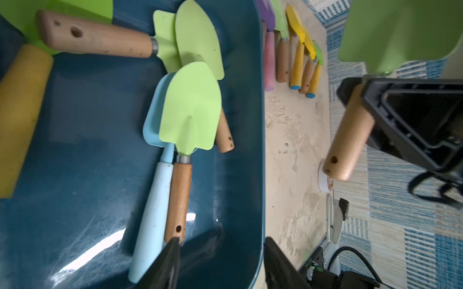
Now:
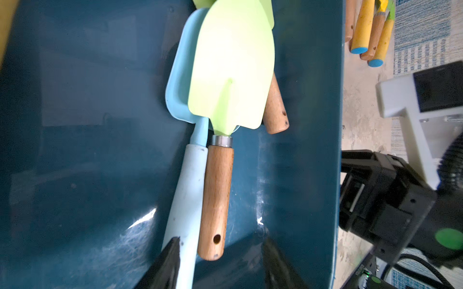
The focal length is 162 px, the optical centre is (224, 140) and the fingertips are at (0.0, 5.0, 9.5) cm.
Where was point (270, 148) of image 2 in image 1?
[222, 163]
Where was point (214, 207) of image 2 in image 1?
[177, 206]
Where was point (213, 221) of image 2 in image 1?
[175, 216]
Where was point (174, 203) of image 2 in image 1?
[147, 204]
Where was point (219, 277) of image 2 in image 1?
[183, 262]
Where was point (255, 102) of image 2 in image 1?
[207, 131]
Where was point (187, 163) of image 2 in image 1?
[157, 175]
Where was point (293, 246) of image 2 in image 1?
[239, 235]
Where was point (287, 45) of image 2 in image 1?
[233, 89]
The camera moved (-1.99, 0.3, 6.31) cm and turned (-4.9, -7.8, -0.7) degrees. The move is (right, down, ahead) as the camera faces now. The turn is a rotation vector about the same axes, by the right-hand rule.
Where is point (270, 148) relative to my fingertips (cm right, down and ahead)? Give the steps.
In image 1: (222, 163)
Lens distortion: small
Without the rotation = (222, 163) rotated by (4.9, 7.8, 0.7) degrees = (244, 149)
Disparity in x = 244 - 270 = -26 px
Pixels from centre = 244 - 224 = 20 px
Depth = (focal length × move right - pixels from centre × move ahead) / disparity = (162 × (-1.99) - 20 × 6.31) / (-26) = (-322.38 - 126.2) / (-26) = -448.58 / (-26) = 17.3 cm
Right of the camera = (x - centre x) × depth / focal length = (270 - 224) × 17.3 / 162 = 4.9 cm
Down from the camera = (y - centre y) × depth / focal length = (148 - 140) × 17.3 / 162 = 0.9 cm
Offset = (right, down, depth) - fingertips = (4.9, 0.9, 17.3) - (0.0, 5.0, 9.5) = (4.9, -4.1, 7.8) cm
Between the fingers? no
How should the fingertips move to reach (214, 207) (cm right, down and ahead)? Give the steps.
In image 1: (177, 206)
Lens distortion: small
Without the rotation = (177, 206) rotated by (4.9, 7.8, 0.7) degrees = (201, 188)
Disparity in y = 188 - 207 = -19 px
Pixels from centre = 188 - 140 = 48 px
Depth = (focal length × move down - pixels from centre × move ahead) / disparity = (162 × 0.3 - 48 × 6.31) / (-19) = (48.6 - 302.88) / (-19) = -254.28 / (-19) = 13.4 cm
Right of the camera ≈ -0.8 cm
Down from the camera ≈ 5.2 cm
Offset = (right, down, depth) - fingertips = (-0.8, 5.2, 13.4) - (0.0, 5.0, 9.5) = (-0.8, 0.2, 3.9) cm
Between the fingers? no
